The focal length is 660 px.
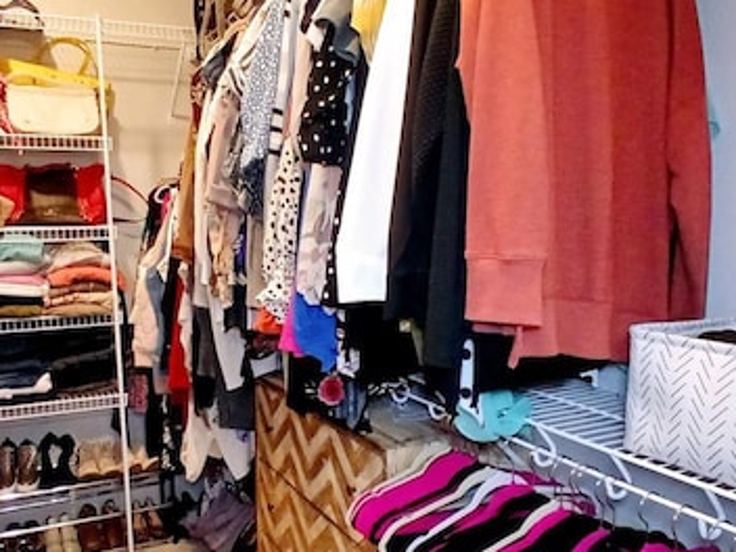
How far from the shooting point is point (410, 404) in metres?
1.70

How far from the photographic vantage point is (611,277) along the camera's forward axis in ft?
3.56

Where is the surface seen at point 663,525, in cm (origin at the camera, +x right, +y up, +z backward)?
(55, -47, -129)

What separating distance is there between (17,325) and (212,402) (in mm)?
758

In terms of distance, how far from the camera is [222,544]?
2422 millimetres

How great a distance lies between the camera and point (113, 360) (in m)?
2.43

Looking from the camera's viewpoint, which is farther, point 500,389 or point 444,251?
point 500,389

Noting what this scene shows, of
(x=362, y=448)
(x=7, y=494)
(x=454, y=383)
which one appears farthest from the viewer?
(x=7, y=494)

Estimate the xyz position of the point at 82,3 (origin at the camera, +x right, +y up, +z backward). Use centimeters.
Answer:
(-110, 104, -250)

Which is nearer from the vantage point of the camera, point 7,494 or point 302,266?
point 302,266

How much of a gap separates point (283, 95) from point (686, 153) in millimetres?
715

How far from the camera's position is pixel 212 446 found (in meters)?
2.26

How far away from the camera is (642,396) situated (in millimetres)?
1022

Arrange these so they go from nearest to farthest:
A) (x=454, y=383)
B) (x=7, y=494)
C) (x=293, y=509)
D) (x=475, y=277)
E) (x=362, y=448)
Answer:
(x=475, y=277) < (x=454, y=383) < (x=362, y=448) < (x=293, y=509) < (x=7, y=494)

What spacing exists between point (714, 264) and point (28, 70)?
2108 millimetres

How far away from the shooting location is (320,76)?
118cm

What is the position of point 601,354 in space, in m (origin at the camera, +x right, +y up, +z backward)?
(0.35, -0.13, -1.06)

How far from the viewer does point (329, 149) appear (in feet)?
3.80

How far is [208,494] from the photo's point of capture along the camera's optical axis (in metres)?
2.62

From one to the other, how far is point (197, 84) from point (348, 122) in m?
1.19

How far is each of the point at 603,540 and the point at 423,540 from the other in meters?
0.30

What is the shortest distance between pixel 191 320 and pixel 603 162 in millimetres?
1396
